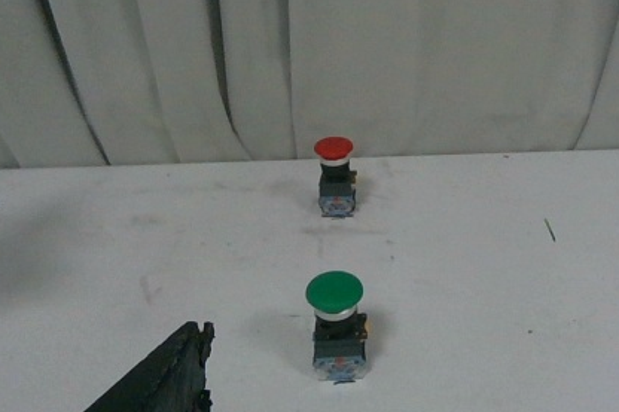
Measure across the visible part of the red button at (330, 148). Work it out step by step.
Physical size ≈ 3.6 cm
Edges: (314, 148), (351, 148)
Apparent size = 351 - 314 = 37 px
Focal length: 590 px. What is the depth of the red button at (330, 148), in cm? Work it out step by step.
Distance from the camera = focal length * physical size / apparent size = 590 * 3.6 / 37 = 57.4 cm
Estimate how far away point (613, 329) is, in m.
0.459
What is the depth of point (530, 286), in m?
0.504
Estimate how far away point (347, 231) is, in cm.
57.9
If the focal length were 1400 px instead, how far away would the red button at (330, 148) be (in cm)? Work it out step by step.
Distance from the camera = focal length * physical size / apparent size = 1400 * 3.6 / 37 = 136.2 cm
